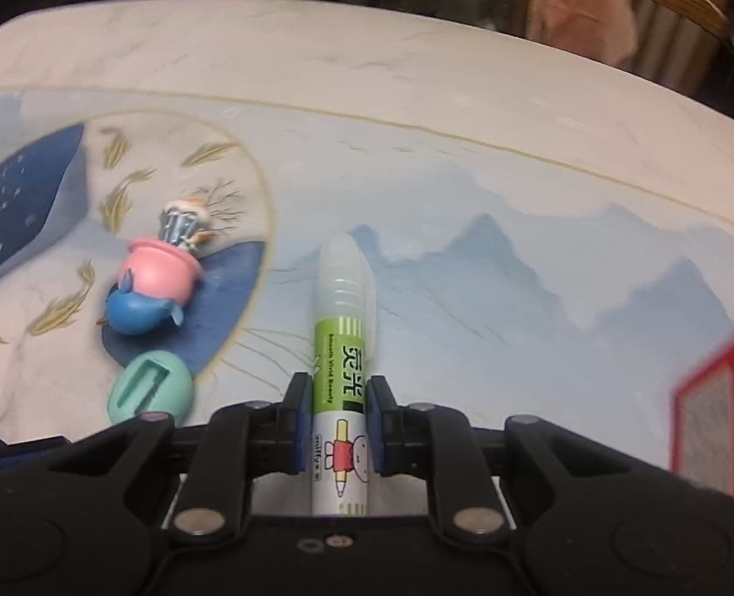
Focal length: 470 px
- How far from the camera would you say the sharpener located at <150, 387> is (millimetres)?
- Depth: 170 millimetres.
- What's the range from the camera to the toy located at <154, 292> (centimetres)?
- It's about 18.4 centimetres away.
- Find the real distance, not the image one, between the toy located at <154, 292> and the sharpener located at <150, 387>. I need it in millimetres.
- Just about 40 millimetres.
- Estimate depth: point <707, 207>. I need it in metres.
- Depth: 0.277 metres.
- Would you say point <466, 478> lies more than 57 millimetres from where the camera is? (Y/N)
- Y.
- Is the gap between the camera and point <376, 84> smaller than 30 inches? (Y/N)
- Y.
